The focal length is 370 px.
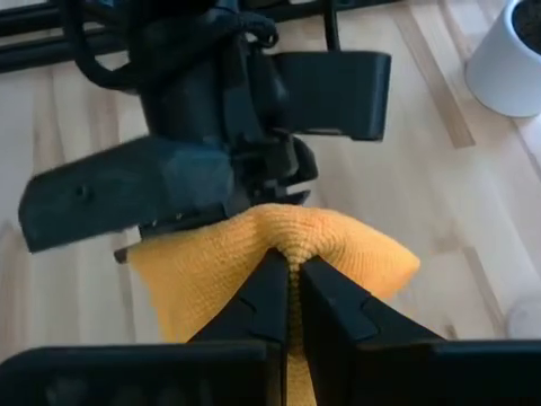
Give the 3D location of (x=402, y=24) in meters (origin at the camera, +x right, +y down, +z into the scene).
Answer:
(0.155, -0.209, 0.429)

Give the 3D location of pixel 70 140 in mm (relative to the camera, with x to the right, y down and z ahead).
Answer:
(-209, -65, 376)

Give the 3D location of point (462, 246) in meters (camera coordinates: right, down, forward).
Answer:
(0.176, 0.040, 0.337)

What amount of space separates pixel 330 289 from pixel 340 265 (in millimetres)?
31

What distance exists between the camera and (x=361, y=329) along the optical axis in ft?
0.205

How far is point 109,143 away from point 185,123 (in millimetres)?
255

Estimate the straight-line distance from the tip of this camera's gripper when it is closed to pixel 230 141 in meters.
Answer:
0.071

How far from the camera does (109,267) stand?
32.9 cm

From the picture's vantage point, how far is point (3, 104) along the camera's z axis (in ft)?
1.286

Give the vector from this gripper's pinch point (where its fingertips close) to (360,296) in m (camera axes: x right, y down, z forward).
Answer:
(0.010, 0.000, -0.034)

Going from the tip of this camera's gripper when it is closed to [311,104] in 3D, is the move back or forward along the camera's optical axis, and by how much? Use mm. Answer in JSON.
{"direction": "forward", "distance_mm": 53}

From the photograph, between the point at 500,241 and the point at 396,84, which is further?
the point at 396,84

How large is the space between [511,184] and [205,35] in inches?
13.22

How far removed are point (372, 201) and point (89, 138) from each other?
294 mm

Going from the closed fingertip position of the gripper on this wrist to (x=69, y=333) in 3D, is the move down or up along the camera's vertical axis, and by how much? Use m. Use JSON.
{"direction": "down", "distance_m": 0.093}

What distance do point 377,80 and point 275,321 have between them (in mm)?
122

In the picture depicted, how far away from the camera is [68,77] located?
1.327 ft

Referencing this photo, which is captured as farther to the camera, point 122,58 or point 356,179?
point 122,58

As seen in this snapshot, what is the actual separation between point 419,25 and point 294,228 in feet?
1.390

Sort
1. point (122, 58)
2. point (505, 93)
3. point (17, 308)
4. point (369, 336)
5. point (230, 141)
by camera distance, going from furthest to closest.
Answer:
point (122, 58) > point (505, 93) > point (17, 308) > point (230, 141) > point (369, 336)

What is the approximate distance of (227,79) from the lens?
155 mm

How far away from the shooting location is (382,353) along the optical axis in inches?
2.04

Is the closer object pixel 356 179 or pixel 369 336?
pixel 369 336

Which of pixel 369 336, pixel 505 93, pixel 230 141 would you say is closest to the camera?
pixel 369 336

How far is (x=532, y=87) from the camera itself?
341 mm

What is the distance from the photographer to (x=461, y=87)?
396 mm

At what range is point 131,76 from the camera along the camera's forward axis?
0.547 feet
